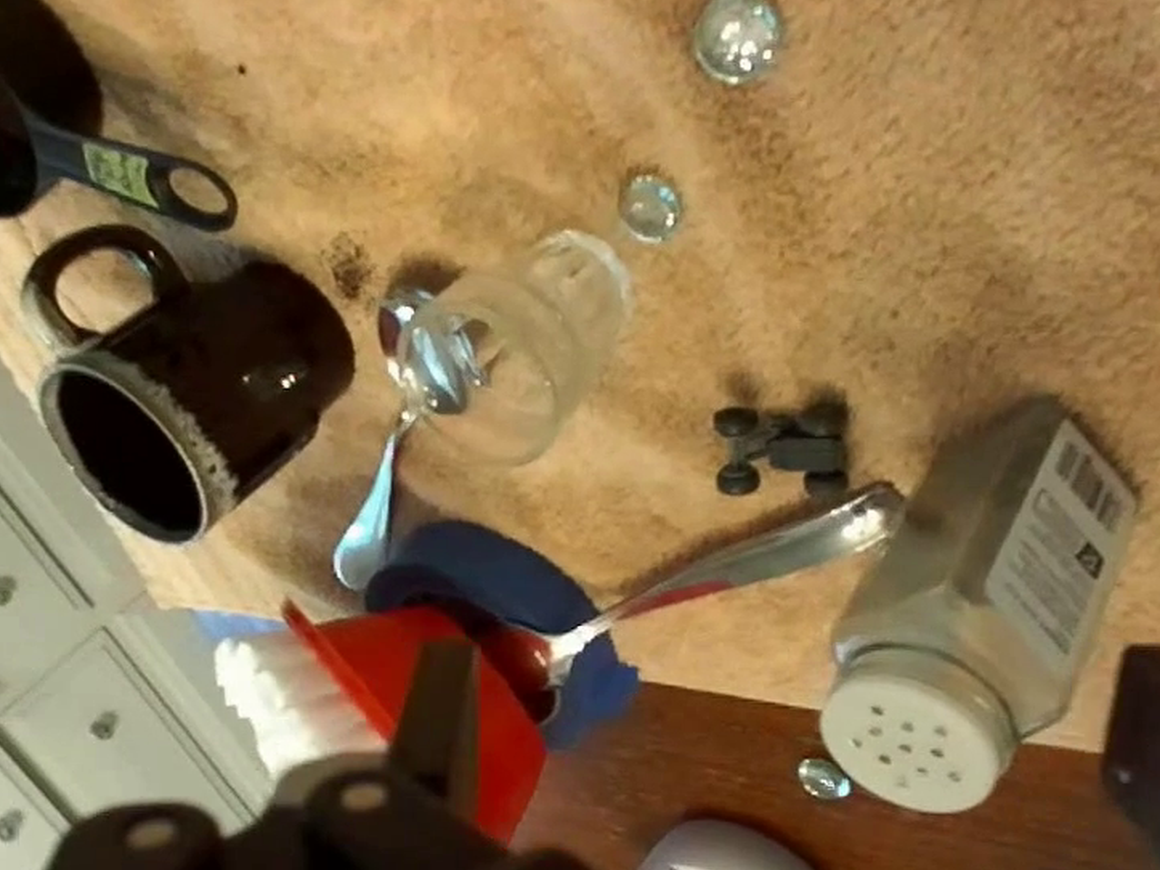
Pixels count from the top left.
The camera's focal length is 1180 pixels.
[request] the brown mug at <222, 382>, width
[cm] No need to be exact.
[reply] 10
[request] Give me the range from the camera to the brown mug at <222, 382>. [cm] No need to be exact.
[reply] 39
